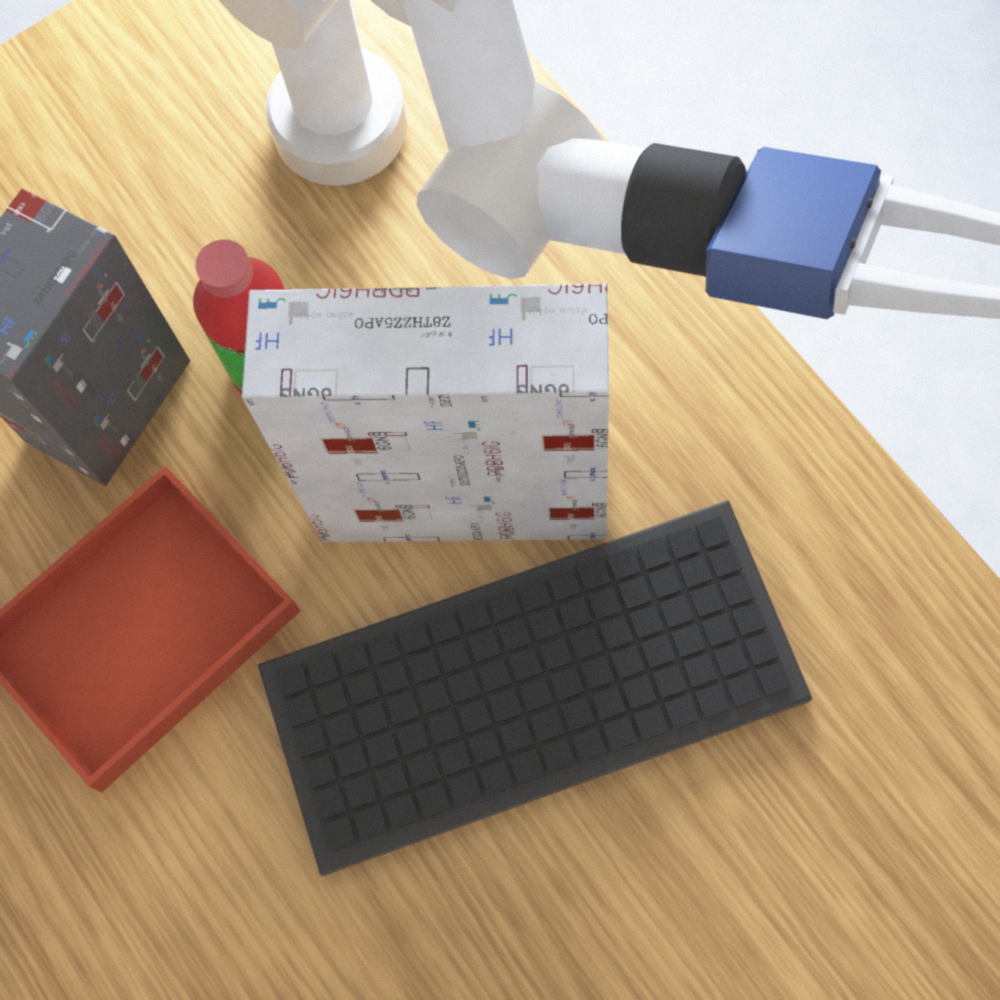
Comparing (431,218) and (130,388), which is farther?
(130,388)

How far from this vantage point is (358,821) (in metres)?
0.87

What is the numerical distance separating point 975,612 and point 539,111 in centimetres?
39.7

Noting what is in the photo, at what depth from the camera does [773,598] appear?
3.019ft

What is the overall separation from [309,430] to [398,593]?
0.625ft

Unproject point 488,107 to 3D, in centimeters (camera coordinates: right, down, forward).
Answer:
(-0.6, -19.6, 76.4)

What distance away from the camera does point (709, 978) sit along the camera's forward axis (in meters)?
0.85

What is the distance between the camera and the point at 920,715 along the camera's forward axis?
892 mm

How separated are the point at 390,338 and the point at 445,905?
33.8 cm

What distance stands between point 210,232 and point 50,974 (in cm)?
48.0

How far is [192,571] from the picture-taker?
94.4cm

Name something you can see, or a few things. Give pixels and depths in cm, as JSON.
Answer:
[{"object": "box", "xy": [436, 409], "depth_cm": 74.4}]

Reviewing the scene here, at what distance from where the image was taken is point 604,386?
72.2cm

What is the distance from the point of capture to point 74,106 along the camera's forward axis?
106.5cm

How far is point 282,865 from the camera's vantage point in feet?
2.90

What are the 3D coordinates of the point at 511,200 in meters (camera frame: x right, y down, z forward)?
(0.006, -0.149, 0.761)

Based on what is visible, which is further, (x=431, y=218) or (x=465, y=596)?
(x=465, y=596)

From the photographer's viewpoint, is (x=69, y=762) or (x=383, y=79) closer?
(x=69, y=762)
